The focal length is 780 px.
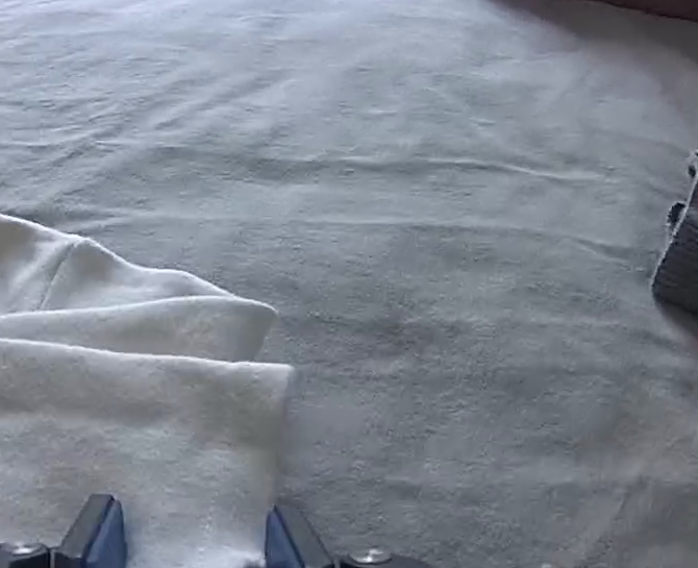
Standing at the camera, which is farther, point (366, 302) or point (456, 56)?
point (456, 56)

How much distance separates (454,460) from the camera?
205 millimetres

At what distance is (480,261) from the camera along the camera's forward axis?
0.28 meters

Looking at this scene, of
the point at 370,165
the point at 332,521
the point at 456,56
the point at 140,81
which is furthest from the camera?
the point at 456,56

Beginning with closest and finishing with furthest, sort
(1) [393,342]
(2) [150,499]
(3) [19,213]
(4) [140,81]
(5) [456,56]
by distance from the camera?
(2) [150,499] → (1) [393,342] → (3) [19,213] → (4) [140,81] → (5) [456,56]

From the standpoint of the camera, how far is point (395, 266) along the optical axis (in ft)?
0.91

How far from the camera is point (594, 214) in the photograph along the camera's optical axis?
32.7 cm

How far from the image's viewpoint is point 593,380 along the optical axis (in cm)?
23.5

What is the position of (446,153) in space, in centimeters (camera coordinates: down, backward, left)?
(-6.1, -36.2, -4.7)

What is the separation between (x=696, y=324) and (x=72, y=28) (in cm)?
43.4

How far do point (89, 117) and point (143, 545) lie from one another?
0.29 meters

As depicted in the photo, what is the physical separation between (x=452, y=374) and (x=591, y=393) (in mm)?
44

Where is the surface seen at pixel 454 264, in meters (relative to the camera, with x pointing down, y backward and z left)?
(-0.007, -0.282, -0.039)

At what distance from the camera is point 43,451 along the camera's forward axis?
0.16m

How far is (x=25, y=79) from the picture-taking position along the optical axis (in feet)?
1.35

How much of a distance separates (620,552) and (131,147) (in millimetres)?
266

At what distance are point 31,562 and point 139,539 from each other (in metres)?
0.04

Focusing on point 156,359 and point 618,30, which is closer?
point 156,359

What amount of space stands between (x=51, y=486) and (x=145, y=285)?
109 mm

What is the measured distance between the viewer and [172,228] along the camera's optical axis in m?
0.28

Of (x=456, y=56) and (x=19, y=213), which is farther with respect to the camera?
(x=456, y=56)

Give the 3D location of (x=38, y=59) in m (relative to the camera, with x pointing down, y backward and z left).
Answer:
(-0.143, -0.442, 0.188)

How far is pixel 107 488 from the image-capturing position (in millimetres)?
139
